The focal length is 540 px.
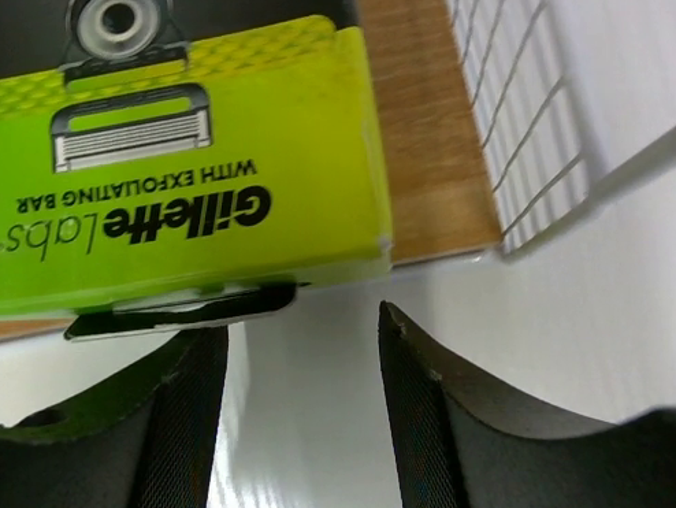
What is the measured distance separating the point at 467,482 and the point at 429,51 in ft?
0.413

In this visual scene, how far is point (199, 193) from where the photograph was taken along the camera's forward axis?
0.099 m

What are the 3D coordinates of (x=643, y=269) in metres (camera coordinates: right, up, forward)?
(0.087, -0.004, 0.157)

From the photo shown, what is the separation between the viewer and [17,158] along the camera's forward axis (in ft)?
0.339

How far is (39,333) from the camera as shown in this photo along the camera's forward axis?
0.168 meters

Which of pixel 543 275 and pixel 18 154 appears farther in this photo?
pixel 543 275

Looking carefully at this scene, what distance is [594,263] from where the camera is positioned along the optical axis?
0.158 meters

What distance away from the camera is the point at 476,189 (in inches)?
5.93

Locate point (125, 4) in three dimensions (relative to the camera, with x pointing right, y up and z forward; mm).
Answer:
(-44, 51, 106)

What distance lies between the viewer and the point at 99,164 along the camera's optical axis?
0.332 ft

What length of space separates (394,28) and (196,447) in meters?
0.127

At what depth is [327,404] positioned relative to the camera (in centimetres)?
15.9

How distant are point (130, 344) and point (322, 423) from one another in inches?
2.57

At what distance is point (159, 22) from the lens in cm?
10.4

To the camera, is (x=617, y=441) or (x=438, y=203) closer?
(x=617, y=441)

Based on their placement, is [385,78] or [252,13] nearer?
[252,13]

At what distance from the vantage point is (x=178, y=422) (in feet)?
0.304

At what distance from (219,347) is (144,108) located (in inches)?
2.43

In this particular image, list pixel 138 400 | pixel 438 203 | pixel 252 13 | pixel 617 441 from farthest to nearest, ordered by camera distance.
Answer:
pixel 438 203
pixel 252 13
pixel 138 400
pixel 617 441

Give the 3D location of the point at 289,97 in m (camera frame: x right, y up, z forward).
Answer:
(-0.009, 0.029, 0.100)

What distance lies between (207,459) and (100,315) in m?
0.040

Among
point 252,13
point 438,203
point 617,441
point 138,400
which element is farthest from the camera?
point 438,203

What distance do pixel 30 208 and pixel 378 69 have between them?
0.337 feet
